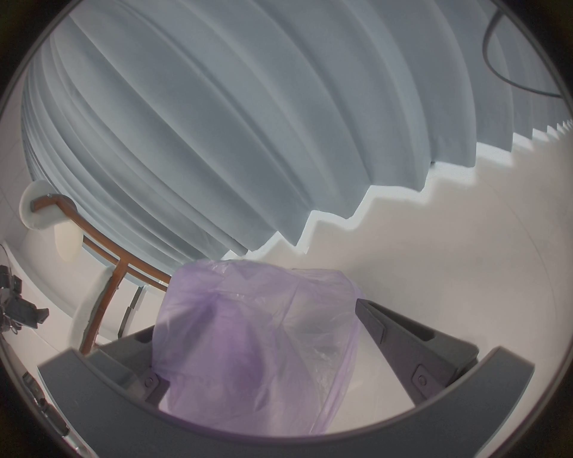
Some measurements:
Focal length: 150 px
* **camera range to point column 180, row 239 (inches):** 25.7
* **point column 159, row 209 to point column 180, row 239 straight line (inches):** 8.0
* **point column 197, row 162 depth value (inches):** 15.2
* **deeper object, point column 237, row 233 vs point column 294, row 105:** point column 237, row 233
